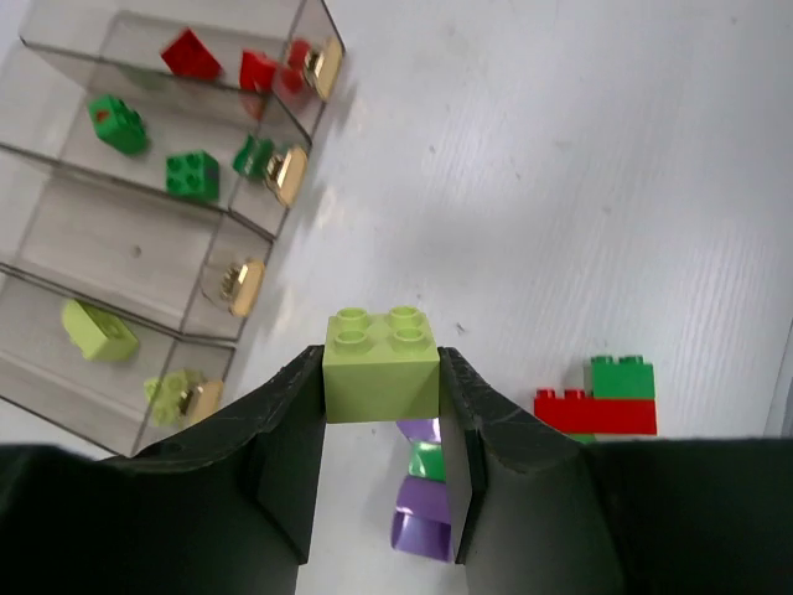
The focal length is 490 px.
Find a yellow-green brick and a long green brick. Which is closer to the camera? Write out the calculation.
Yellow-green brick: pixel (381, 362), depth ≈ 13.0 cm
Long green brick: pixel (626, 377), depth ≈ 26.3 cm
Depths: 13.0 < 26.3
Answer: yellow-green brick
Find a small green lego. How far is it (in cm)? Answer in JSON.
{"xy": [103, 337], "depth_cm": 33.1}
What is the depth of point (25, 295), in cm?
39.3
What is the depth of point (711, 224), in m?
0.295
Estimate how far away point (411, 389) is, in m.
0.134
